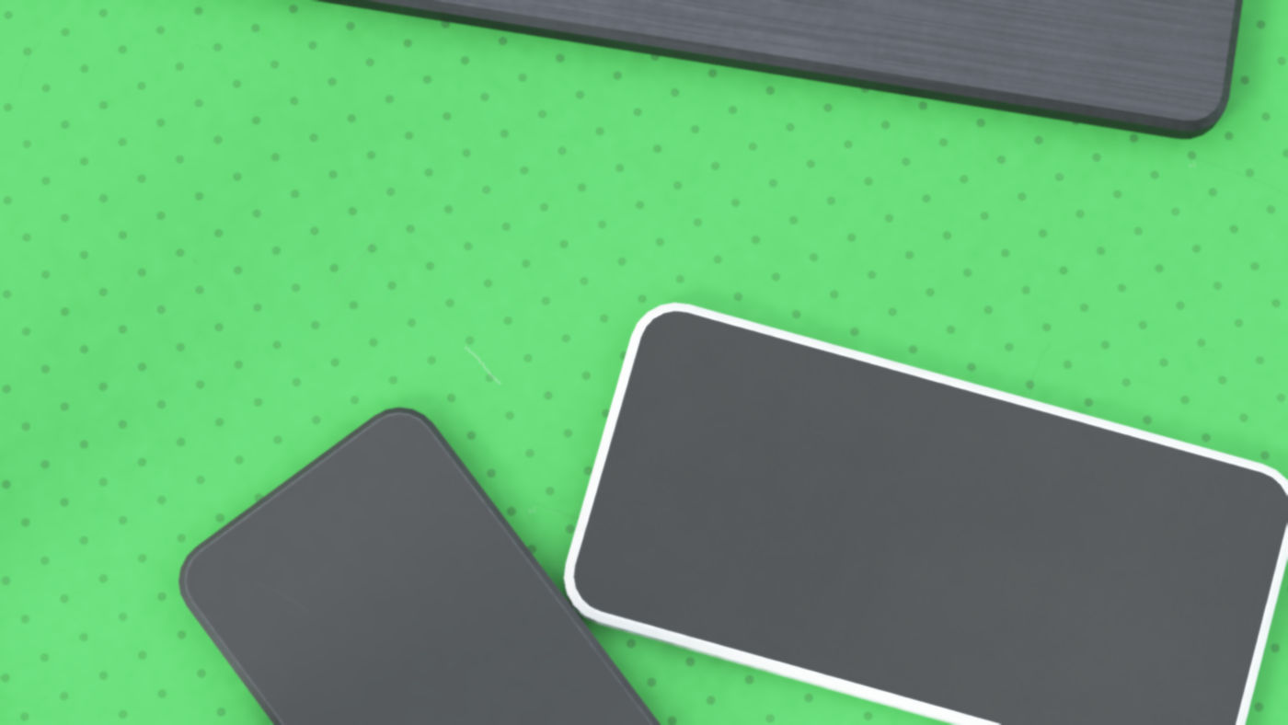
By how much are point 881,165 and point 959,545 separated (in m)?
0.09

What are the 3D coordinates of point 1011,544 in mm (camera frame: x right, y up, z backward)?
(83, -41, -900)

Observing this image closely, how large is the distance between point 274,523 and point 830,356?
13.1cm

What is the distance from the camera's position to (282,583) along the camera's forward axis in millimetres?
897

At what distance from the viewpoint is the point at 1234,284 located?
3.018 ft

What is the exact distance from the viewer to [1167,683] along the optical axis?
2.935 ft

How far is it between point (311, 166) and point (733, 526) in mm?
129

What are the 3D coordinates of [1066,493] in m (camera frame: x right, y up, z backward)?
(0.095, -0.030, -0.902)

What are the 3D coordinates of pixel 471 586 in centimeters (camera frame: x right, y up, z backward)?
(-3.9, -5.0, -89.8)

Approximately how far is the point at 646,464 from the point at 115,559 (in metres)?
0.12

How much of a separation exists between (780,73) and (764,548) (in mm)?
111

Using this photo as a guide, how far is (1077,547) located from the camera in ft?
2.95

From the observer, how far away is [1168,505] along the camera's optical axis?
0.90 meters

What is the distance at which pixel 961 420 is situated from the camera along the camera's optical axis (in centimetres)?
90.5

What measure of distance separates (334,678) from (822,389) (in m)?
0.13

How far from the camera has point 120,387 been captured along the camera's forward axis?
91.4cm

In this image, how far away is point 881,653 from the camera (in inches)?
35.26

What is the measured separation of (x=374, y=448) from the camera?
2.963 feet
